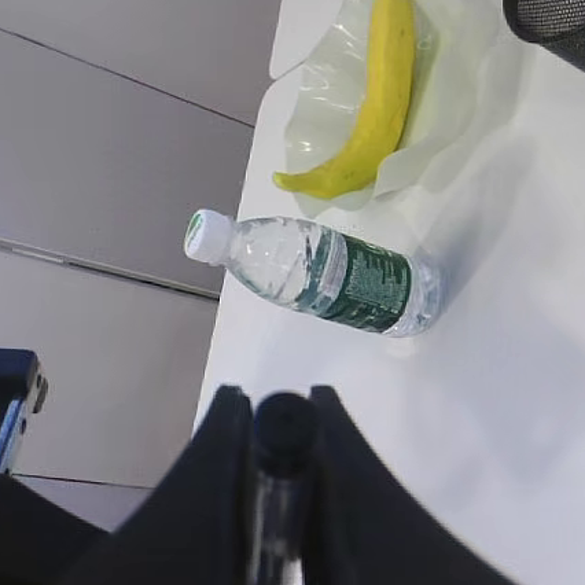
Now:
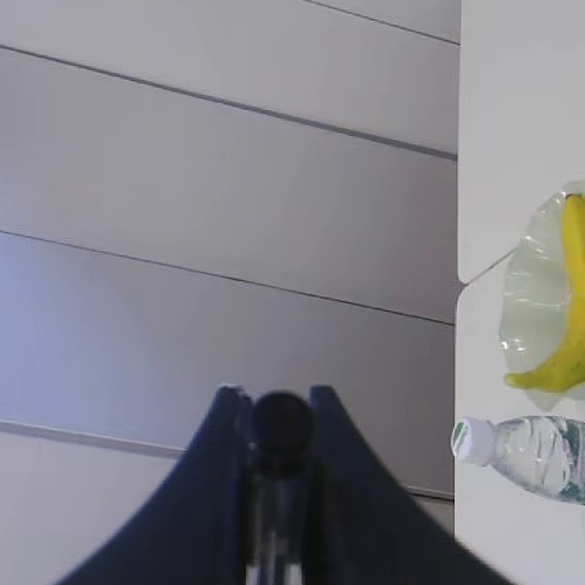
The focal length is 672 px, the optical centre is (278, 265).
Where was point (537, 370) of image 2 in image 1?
[309, 173]
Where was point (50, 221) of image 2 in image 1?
out of view
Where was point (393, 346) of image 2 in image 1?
[201, 146]
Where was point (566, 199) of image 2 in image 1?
out of view
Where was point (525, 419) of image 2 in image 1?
[272, 219]
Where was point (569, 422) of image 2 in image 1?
[323, 229]
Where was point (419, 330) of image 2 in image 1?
[232, 133]
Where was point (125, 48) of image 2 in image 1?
out of view
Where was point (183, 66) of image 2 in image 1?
out of view
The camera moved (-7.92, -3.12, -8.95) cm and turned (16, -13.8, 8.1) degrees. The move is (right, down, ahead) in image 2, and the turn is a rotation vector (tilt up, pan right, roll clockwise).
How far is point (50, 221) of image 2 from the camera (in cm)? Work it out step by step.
In image 1: out of view, so can't triangulate
Depth by eye ≈ 140.9 cm
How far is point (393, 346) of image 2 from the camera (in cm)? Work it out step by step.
In image 1: (201, 146)
Lens distortion: small
With the camera's turn undone = (201, 146) rotated by (-16, 13.8, -8.1) degrees = (362, 336)
Disparity in x = 362 - 393 = -31 px
Pixels from centre = 362 - 278 = 84 px
Depth = (focal length * move right - pixels from centre * move ahead) / disparity = (672 * (-7.92) - 84 * (-8.95)) / (-31) = (-5322.24 - (-751.8)) / (-31) = -4570.44 / (-31) = 147.4 cm
